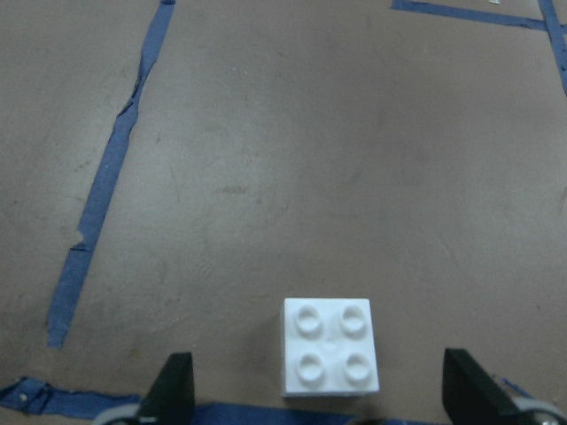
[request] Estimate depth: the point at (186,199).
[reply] Estimated at 18.7 cm.
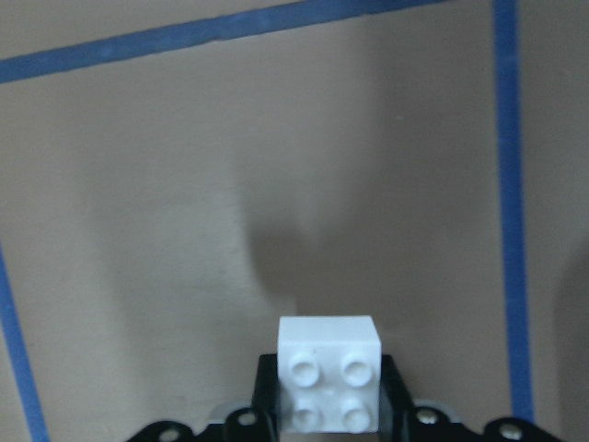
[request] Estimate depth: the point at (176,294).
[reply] Estimated at 20.5 cm.
